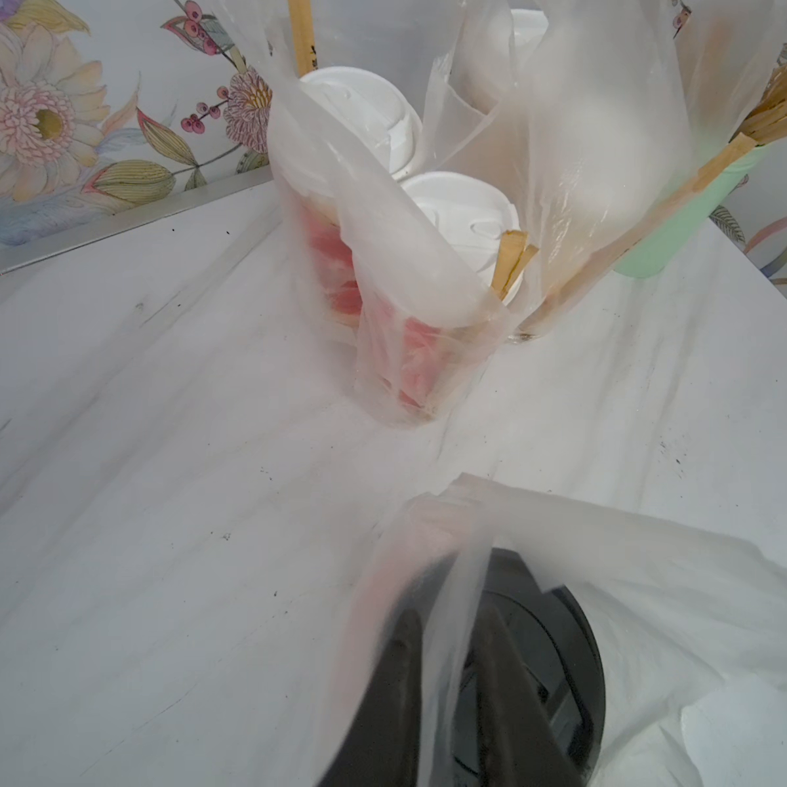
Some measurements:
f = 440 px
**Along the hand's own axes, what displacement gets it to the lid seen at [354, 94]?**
5.4 centimetres to the left, 11.2 centimetres up, 22.8 centimetres forward

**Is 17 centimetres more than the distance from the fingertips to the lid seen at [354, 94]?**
no

